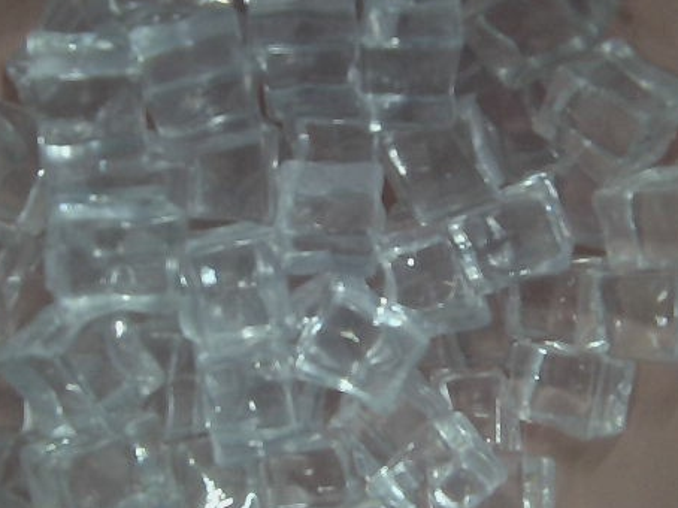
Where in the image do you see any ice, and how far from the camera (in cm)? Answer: column 288, row 290, 15.3 centimetres
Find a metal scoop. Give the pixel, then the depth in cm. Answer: I can't find the metal scoop in this picture.
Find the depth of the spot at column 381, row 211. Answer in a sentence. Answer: I'd estimate 16.2 centimetres.
